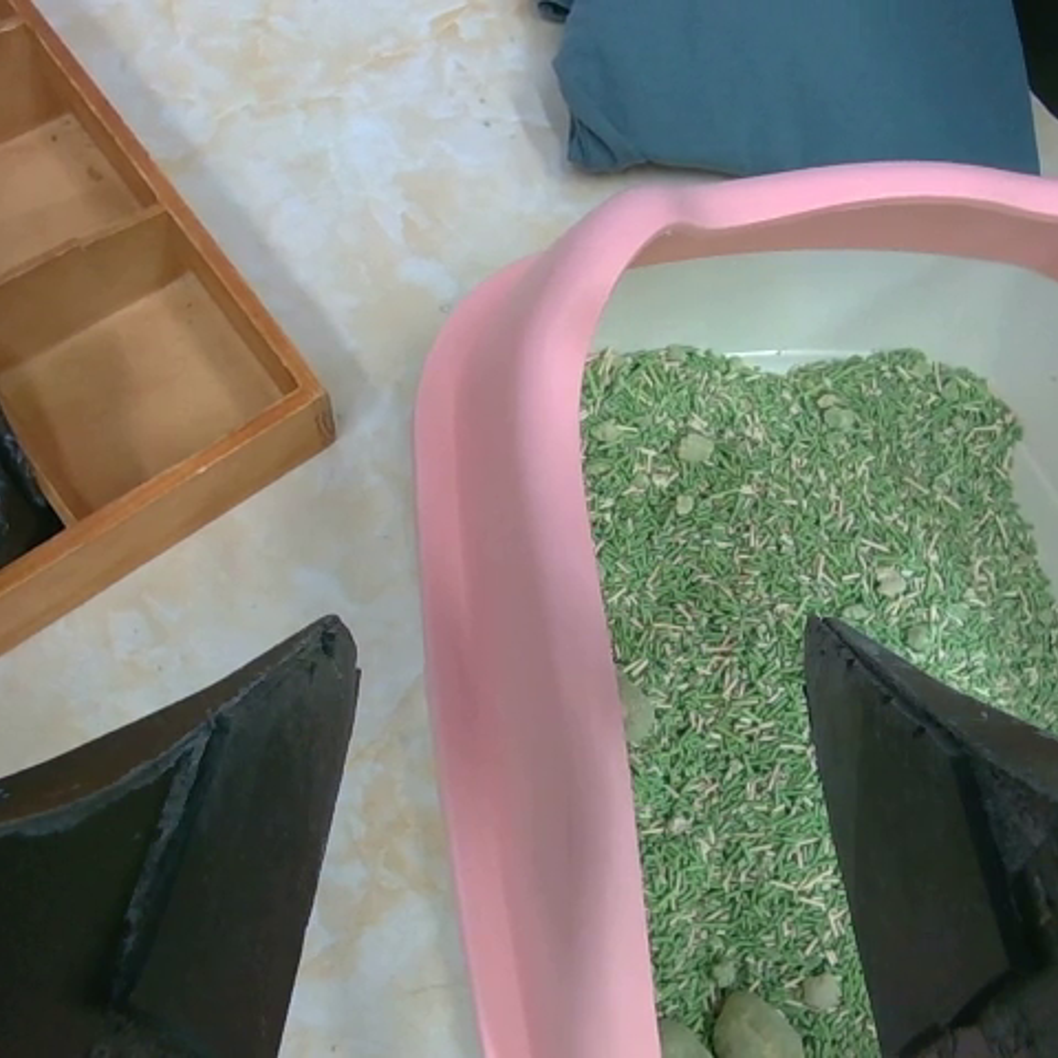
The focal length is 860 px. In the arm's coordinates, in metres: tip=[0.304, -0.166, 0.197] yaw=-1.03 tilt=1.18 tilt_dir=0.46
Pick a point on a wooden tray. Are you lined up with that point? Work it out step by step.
Wooden tray: pixel (23, 225)
Spot straight below the gripper: (550, 672)
Offset right in the picture ≈ -0.189 m
Offset up in the picture ≈ 0.181 m
Picture right, in the arm's axes = (cos(yaw), sin(yaw)) = (cos(-1.03), sin(-1.03)) = (0.515, -0.857)
Picture up, in the arm's axes = (-sin(yaw), cos(yaw)) = (0.857, 0.515)
Move = offset right × picture right + offset up × picture up = -0.189 × (0.515, -0.857) + 0.181 × (0.857, 0.515) = (0.058, 0.255) m
New position = tip + move = (0.304, -0.166) + (0.058, 0.255) = (0.362, 0.089) m
Distance to move = √(0.058² + 0.255²) = 0.262 m
Lined up (within 0.02 m)? 0.262 ≥ 0.02, so no
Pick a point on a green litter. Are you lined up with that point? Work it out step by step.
Green litter: pixel (836, 486)
Spot straight below the gripper: (550, 672)
Offset right in the picture ≈ 0.131 m
Offset up in the picture ≈ 0.093 m
Picture right, in the arm's axes = (cos(yaw), sin(yaw)) = (cos(-1.03), sin(-1.03)) = (0.515, -0.857)
Picture up, in the arm's axes = (-sin(yaw), cos(yaw)) = (0.857, 0.515)
Move = offset right × picture right + offset up × picture up = 0.131 × (0.515, -0.857) + 0.093 × (0.857, 0.515) = (0.147, -0.064) m
New position = tip + move = (0.304, -0.166) + (0.147, -0.064) = (0.451, -0.230) m
Distance to move = √(0.147² + (-0.064)²) = 0.160 m
Lined up (within 0.02 m)? 0.160 ≥ 0.02, so no
